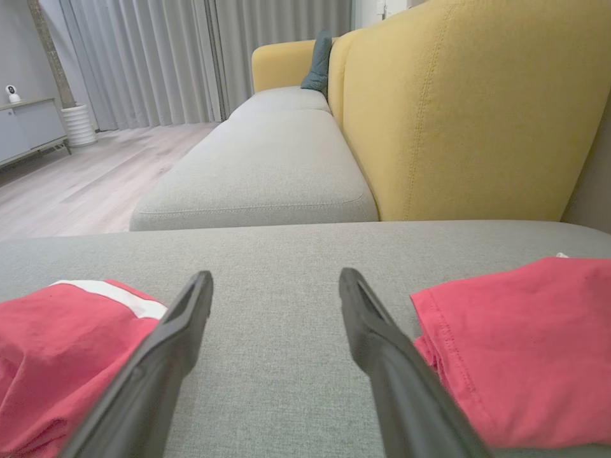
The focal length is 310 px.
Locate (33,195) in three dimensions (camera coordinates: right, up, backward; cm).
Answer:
(-173.7, 22.3, -181.9)

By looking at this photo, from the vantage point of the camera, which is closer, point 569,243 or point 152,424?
point 152,424

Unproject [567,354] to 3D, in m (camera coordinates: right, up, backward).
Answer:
(0.178, -0.086, -0.219)

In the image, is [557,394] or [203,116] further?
[203,116]

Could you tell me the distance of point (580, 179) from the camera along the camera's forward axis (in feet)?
1.918

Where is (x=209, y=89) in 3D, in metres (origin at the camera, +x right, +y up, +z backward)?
(-1.089, 1.581, -3.567)

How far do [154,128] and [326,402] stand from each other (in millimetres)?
4052

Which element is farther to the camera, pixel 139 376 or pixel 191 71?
pixel 191 71

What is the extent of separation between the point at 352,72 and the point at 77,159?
253.3 centimetres

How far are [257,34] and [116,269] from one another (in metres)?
3.664

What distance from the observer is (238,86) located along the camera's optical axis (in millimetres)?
3602

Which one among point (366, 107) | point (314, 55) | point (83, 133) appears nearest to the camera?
point (366, 107)

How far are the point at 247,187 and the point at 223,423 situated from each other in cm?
54.7

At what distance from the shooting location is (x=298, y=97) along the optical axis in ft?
6.854

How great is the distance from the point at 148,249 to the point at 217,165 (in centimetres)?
42.0

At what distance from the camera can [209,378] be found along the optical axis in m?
0.241

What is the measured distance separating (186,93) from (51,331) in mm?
3961

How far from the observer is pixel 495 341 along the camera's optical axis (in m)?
0.230

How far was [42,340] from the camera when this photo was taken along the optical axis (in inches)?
7.13

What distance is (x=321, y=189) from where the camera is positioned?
27.23 inches

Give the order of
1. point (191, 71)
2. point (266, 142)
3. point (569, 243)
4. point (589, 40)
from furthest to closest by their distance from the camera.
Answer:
point (191, 71) → point (266, 142) → point (589, 40) → point (569, 243)

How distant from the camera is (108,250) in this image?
1.444 feet

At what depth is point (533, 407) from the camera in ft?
0.639
